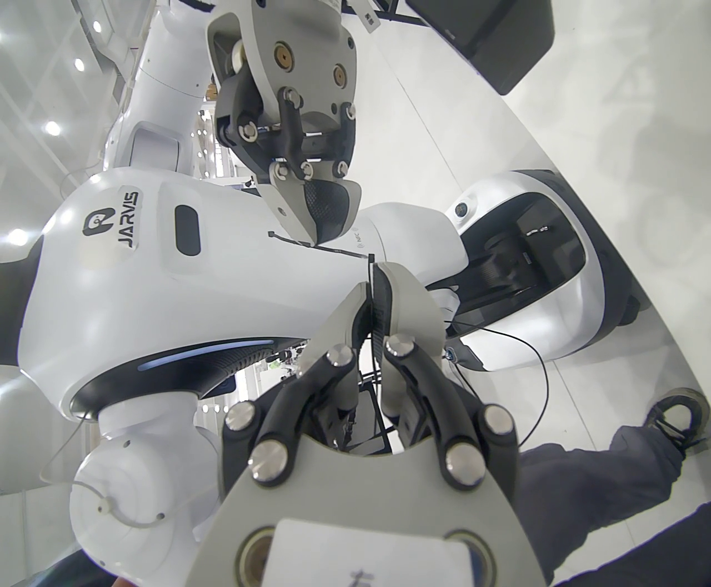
Query: Check which of point column 605, row 130 and point column 469, row 154 is farther from the camera.
Result: point column 469, row 154
Query: Check which of point column 209, row 241 and point column 631, row 296 is farther from the camera.
Result: point column 631, row 296
Query: Check which of point column 191, row 502 and point column 189, row 394 is farther from the camera.
Result: point column 189, row 394
Query: Point column 597, row 54: less than 50 centimeters from camera? Reply YES or NO.
Result: YES
Query: What's the as-the-crow-flies distance from point column 597, row 54 to point column 631, row 296? I need it in centimetres. A rough figure will do. Leave out the unit.
Result: 73
Query: I'd like to know the distance between point column 469, row 154 and point column 189, row 394. I need it in centimetres. A rough figure will do. Leave out the unit.
Result: 136
Query: how far point column 209, row 241 from point column 191, row 502
I need it in centimetres. A rough figure will do. Leave out the unit.
Result: 26
